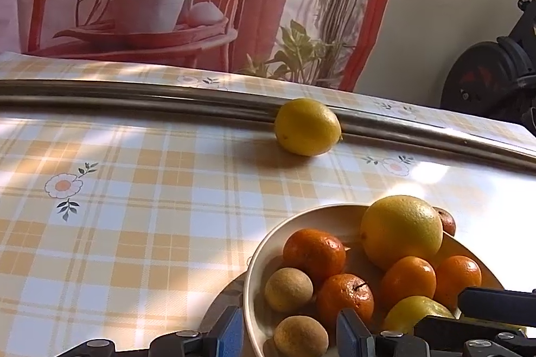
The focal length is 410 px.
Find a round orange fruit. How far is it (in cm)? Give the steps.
Location: (342, 292)
Edges: (316, 305), (372, 296)
Size in pixels = √((372 − 316)² + (305 − 296)²) = 57 px
Real size ≈ 3.3 cm
Distance from the camera = focal length × real size / size in pixels = 410 × 3.3 / 57 = 23.7 cm
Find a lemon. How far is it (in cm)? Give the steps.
Location: (305, 126)
Edges: (276, 117), (339, 138)
Size in pixels = √((339 − 276)² + (138 − 117)²) = 66 px
Real size ≈ 6.2 cm
Distance from the camera = focal length × real size / size in pixels = 410 × 6.2 / 66 = 38.5 cm
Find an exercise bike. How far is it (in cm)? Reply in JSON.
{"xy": [498, 79], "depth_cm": 118.6}
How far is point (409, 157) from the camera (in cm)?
44.5
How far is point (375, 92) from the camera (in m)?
1.565
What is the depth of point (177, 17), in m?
0.647
